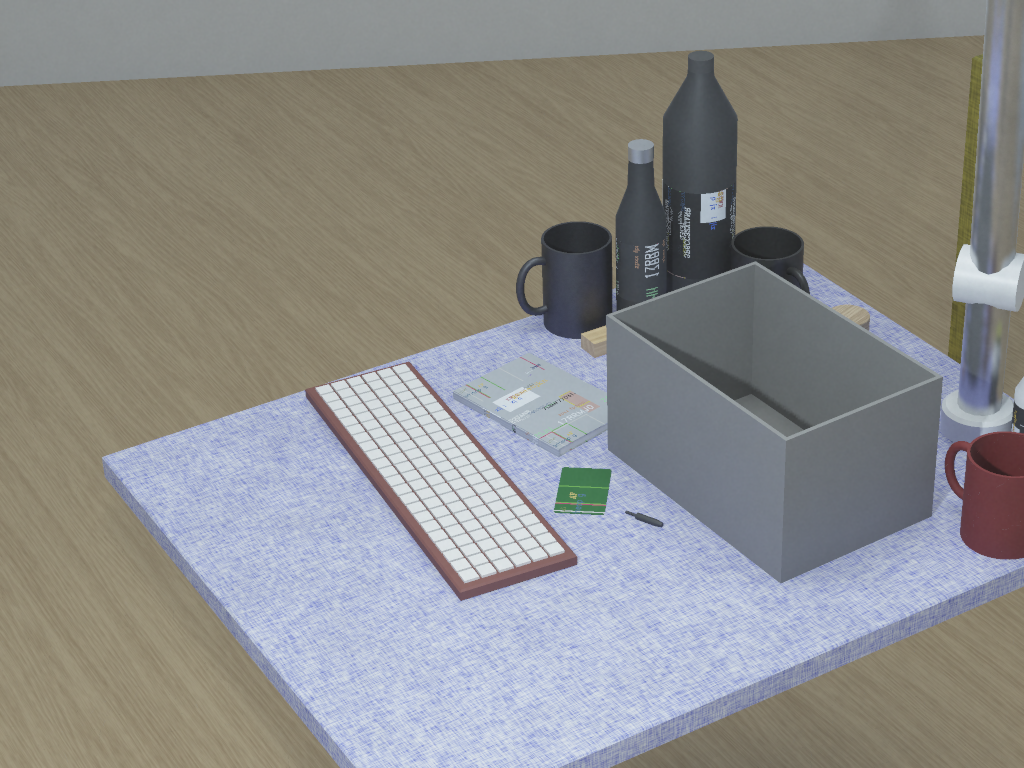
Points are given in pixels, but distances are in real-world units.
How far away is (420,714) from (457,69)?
361.5 cm

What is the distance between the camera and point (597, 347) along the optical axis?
2.580 m

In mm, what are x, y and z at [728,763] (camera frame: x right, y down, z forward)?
(321, 563, 3276)

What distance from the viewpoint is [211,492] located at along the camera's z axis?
2.374m

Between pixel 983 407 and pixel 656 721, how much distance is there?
1.931ft

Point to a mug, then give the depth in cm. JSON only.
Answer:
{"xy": [991, 493], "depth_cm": 218.9}

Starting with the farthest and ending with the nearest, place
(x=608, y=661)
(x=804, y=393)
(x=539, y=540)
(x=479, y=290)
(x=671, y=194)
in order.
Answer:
(x=479, y=290) → (x=671, y=194) → (x=804, y=393) → (x=539, y=540) → (x=608, y=661)

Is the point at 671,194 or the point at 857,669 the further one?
the point at 857,669

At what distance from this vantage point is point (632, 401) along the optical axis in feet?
7.676

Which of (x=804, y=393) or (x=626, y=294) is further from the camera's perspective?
(x=626, y=294)

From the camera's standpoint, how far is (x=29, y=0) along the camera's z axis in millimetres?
5388

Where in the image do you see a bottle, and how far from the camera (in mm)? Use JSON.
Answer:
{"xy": [640, 232], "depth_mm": 2565}

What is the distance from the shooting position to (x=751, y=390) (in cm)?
249.9

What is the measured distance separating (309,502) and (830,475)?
0.560 metres

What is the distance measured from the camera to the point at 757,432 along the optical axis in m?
2.151

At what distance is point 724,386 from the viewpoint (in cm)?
247.2

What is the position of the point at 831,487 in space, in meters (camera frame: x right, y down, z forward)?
(0.316, 0.102, 2.181)

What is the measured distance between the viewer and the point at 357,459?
2.400 meters

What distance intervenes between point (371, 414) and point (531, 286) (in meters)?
2.089
